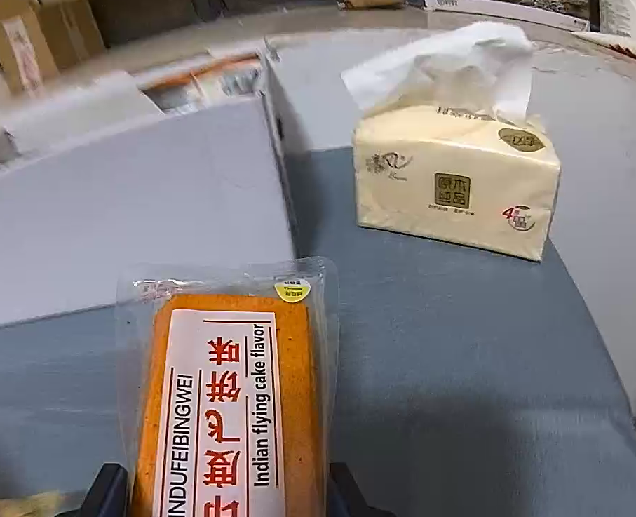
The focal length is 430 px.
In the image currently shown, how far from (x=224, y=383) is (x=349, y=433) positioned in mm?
90

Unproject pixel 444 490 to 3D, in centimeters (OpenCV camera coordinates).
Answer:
(5.7, 9.0, 15.4)

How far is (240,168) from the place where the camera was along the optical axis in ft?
0.732

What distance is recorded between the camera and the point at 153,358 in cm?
11.4

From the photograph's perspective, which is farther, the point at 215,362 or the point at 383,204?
the point at 383,204

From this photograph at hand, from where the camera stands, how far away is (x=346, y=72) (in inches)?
10.59

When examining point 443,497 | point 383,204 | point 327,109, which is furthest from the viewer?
point 327,109

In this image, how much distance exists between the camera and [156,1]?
2.579ft

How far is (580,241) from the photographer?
449mm

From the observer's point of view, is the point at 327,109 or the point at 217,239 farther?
the point at 327,109

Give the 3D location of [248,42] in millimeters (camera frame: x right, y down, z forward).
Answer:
(-51, -205, 365)

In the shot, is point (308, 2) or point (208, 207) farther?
point (308, 2)

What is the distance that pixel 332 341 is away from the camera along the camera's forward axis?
222mm

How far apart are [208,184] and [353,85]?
0.119 metres

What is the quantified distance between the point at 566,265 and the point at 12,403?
566 mm

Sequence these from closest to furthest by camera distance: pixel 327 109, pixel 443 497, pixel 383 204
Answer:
pixel 443 497, pixel 383 204, pixel 327 109

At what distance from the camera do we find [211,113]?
0.667ft

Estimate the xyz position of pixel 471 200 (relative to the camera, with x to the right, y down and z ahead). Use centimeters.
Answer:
(9.8, -4.0, 26.1)

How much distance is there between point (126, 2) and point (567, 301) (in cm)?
97.8

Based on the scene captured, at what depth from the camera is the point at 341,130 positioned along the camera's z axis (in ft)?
1.363

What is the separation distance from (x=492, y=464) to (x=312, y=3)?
895 millimetres

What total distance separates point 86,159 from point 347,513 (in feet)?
0.689

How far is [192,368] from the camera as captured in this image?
113 millimetres
